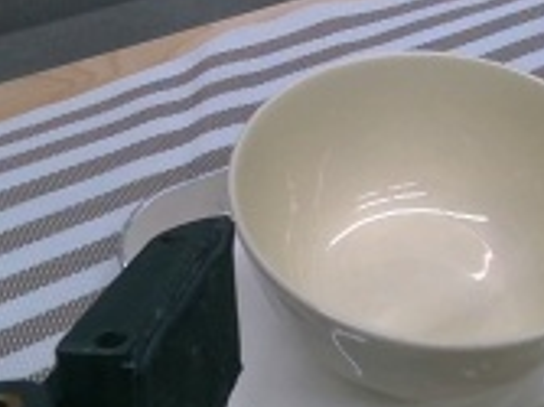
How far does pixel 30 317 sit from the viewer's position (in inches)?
10.22

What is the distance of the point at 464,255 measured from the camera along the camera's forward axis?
259mm

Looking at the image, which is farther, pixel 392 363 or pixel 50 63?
pixel 50 63

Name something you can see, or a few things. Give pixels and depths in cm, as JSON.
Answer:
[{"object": "bowl", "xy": [434, 216], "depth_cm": 25.8}]

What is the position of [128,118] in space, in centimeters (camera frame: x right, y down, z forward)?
(-6.3, -3.8, 33.4)

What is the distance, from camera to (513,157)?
9.43 inches

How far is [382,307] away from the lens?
0.25m

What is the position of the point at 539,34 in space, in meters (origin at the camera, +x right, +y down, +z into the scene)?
(0.144, -0.091, 0.366)

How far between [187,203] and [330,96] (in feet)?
0.25

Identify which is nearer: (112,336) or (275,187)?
(112,336)

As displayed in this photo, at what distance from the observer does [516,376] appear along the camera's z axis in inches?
7.31

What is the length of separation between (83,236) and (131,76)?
11.2 cm

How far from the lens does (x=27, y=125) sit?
0.34 m

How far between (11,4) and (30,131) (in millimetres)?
1349

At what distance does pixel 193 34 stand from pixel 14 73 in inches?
42.44

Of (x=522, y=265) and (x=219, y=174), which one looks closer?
(x=522, y=265)

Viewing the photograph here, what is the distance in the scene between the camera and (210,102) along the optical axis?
337 millimetres

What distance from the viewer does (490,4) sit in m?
0.39
